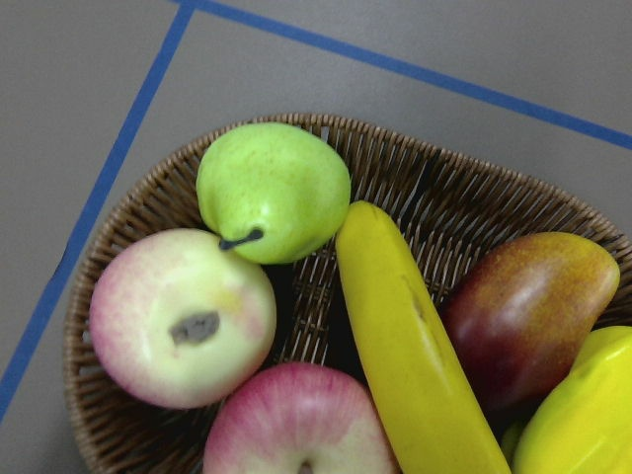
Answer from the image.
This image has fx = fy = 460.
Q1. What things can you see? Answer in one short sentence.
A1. I can see a wicker basket holding a green pear, two pink-and-cream apples or peaches, a banana, a red-and-yellow mango and a bright yellow fruit, on a grey surface with blue tape.

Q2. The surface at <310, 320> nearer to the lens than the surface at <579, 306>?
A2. No

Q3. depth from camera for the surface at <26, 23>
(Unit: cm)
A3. 29.7 centimetres

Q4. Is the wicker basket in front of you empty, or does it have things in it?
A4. The basket has things in it.

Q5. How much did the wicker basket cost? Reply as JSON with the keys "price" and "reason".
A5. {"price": null, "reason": "The price can't be told from the photo."}

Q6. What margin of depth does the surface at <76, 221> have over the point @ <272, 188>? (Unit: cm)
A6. 7.5 centimetres

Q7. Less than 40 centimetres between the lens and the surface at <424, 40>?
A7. Yes

